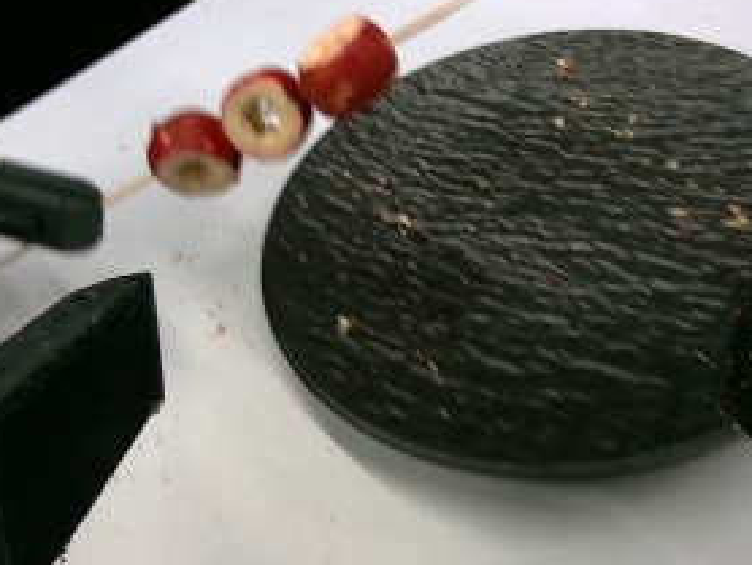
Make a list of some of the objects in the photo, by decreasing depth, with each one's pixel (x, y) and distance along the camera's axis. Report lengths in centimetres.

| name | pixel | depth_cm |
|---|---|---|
| red fruit piece | [190, 152] | 19.1 |
| red fruit piece | [266, 114] | 18.5 |
| red fruit piece | [353, 63] | 17.1 |

